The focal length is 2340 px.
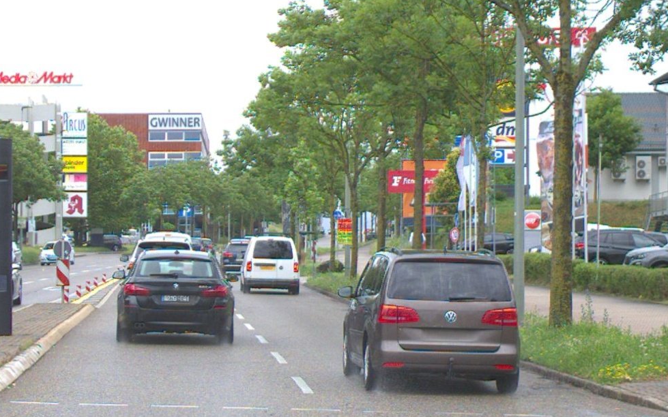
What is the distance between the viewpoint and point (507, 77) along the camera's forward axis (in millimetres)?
46376

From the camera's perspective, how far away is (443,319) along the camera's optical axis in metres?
25.2

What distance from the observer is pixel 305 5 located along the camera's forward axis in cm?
5609

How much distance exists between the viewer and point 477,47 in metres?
45.0

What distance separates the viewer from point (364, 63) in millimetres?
54465

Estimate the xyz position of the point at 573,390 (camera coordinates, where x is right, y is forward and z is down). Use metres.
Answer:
(2.78, 27.19, 2.10)

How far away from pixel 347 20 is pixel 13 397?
32.8 m

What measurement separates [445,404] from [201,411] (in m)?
3.19

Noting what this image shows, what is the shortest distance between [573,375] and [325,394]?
4916 millimetres

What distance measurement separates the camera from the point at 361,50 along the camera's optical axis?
178 feet

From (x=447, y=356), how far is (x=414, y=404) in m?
1.27

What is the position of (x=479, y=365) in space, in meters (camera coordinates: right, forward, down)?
(1.57, 25.29, 1.69)

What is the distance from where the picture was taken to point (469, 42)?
173ft

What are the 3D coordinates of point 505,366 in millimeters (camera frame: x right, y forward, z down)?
(1846, 25301, 1693)

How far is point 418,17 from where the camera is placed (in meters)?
45.9

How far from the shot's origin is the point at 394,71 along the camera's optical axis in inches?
2115

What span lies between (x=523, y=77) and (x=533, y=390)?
21.7 m

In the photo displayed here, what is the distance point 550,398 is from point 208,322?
1053 centimetres
